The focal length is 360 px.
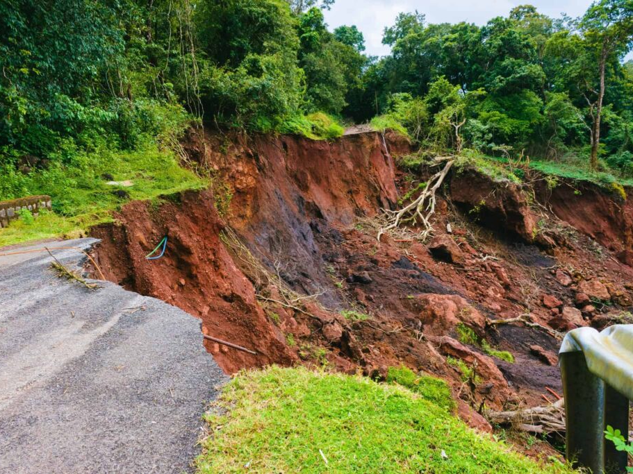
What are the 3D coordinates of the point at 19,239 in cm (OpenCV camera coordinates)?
(-371, 3, 467)

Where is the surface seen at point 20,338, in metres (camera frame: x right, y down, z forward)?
(-2.29, 0.79, 2.90)

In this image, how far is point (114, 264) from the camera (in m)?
4.72

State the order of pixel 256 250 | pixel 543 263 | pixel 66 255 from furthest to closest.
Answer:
pixel 543 263
pixel 256 250
pixel 66 255

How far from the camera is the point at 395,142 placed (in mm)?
16094

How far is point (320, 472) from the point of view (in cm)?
207

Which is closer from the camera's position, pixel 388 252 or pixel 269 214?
pixel 269 214

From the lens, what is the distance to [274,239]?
8449 millimetres

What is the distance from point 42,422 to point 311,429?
161 cm

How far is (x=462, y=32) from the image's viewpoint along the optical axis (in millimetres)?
20287

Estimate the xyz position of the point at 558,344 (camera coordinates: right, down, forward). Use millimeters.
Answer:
(5443, 2421, 7937)

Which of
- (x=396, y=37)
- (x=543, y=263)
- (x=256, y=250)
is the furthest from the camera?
(x=396, y=37)

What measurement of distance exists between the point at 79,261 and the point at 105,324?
1327 millimetres

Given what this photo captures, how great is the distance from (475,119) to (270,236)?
13.4 metres

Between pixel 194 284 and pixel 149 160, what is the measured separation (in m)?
2.98

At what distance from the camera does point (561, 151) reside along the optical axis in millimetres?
17026

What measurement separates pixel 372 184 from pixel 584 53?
1238 centimetres

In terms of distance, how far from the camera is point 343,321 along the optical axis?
674cm

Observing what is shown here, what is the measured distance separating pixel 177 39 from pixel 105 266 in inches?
304

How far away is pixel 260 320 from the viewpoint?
5.31 meters

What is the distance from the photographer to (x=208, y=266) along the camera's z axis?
5.73 metres

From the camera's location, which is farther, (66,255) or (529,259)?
(529,259)

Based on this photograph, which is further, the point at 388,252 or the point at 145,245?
the point at 388,252
